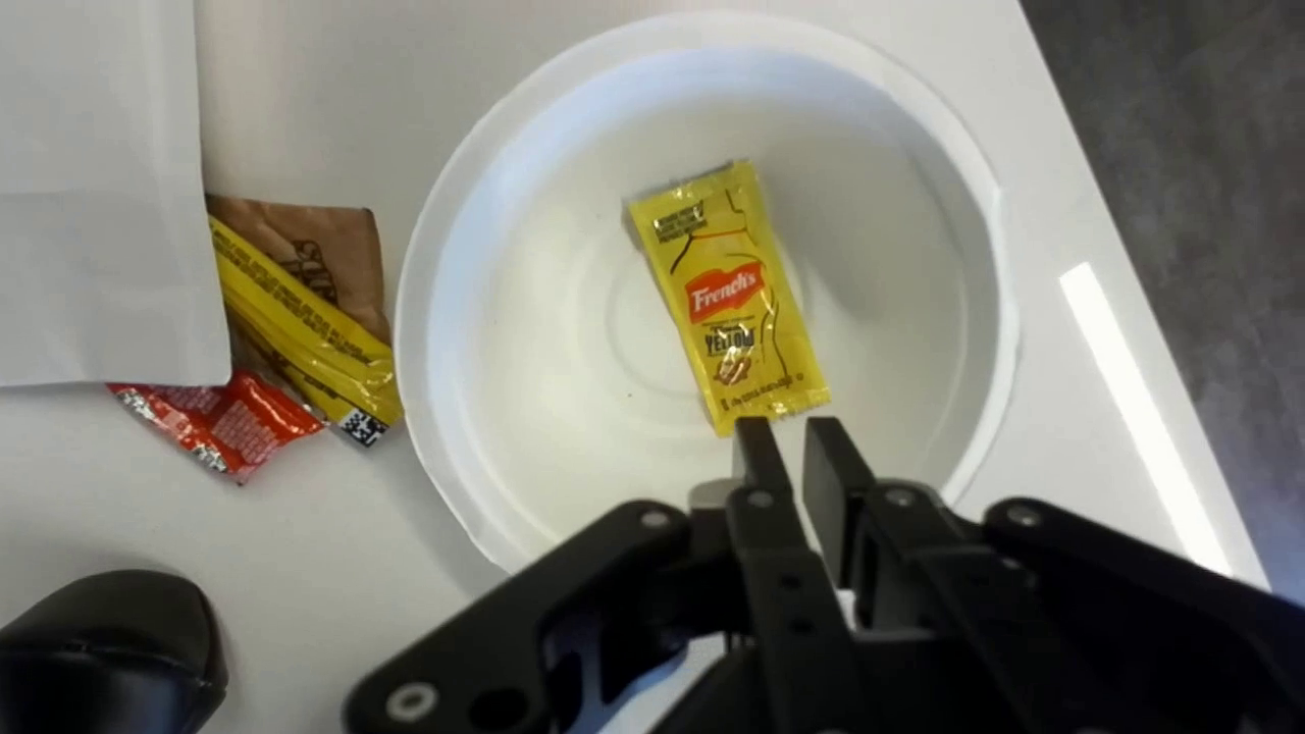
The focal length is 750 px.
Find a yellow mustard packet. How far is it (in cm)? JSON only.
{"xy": [699, 222], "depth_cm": 20.0}
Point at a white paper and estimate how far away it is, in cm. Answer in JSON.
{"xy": [110, 297], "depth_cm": 19.1}
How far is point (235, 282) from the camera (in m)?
0.195
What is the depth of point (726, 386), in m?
0.211
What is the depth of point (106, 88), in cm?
18.8
